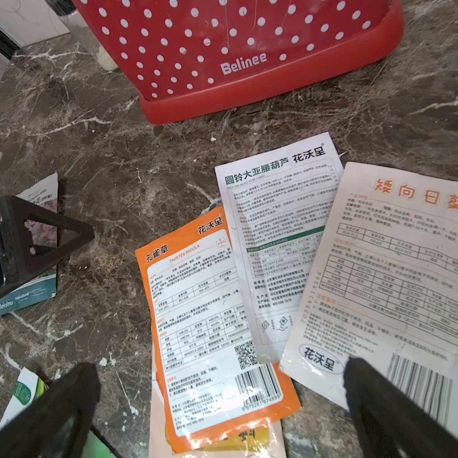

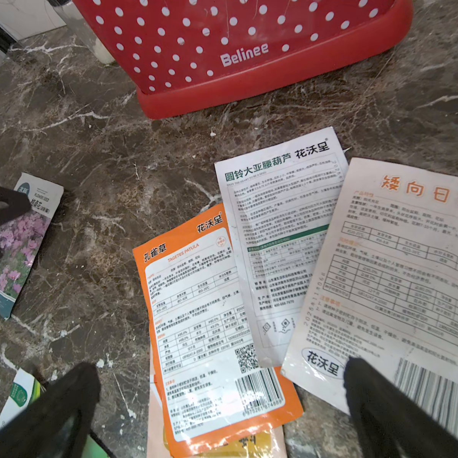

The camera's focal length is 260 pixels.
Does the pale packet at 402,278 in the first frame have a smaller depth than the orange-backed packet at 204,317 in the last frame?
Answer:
yes
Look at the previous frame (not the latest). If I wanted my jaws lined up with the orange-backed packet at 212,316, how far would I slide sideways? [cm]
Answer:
left: 0.8 centimeters
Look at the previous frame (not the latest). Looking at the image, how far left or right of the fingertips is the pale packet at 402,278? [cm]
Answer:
right: 12.9 centimeters
